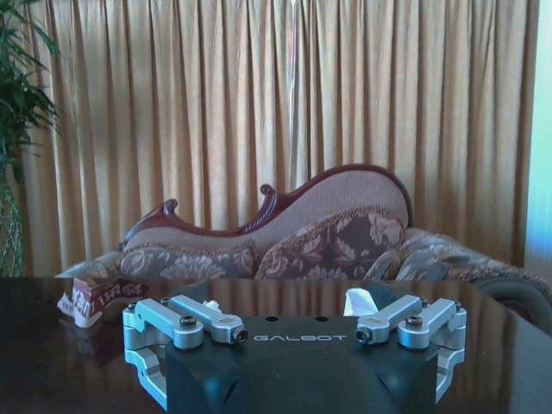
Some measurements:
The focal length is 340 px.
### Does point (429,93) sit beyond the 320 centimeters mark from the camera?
no

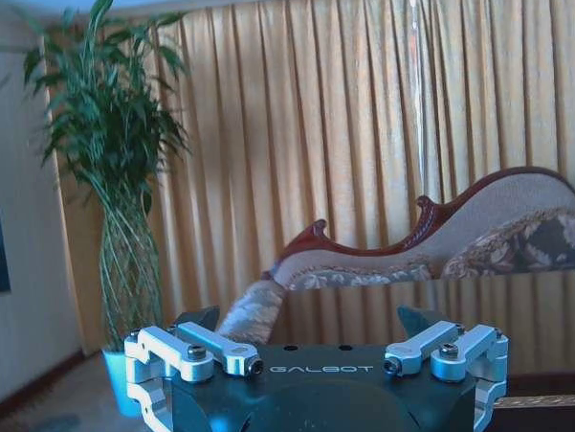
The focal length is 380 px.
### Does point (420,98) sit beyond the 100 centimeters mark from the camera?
yes

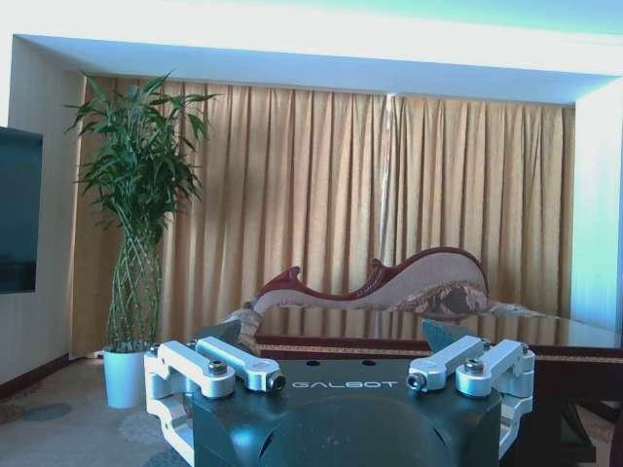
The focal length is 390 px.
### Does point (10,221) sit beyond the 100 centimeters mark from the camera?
yes

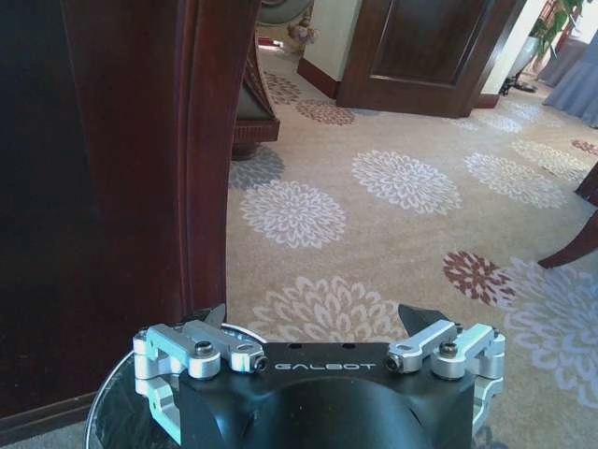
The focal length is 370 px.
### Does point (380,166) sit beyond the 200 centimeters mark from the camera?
no

